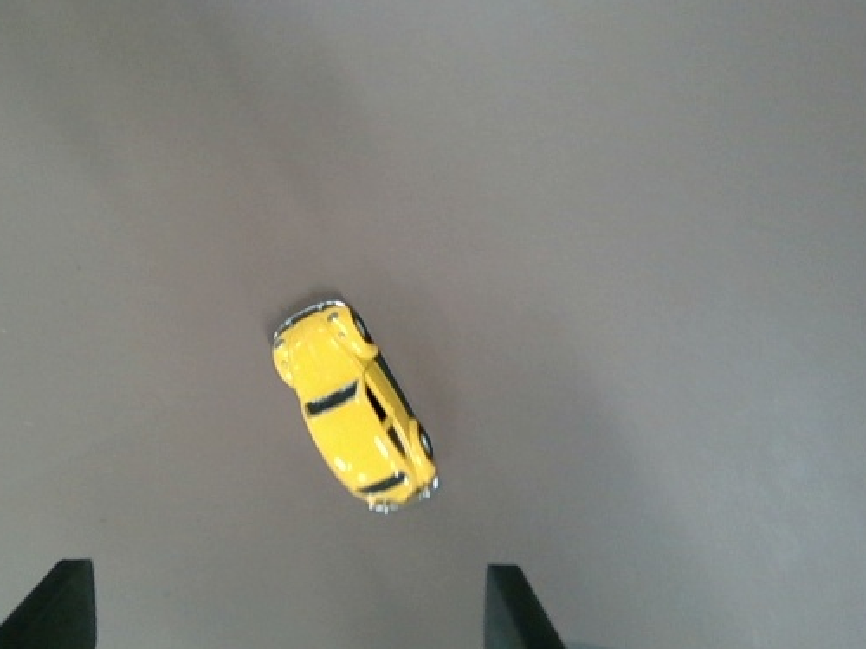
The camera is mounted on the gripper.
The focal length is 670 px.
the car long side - 11 cm
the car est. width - 5 cm
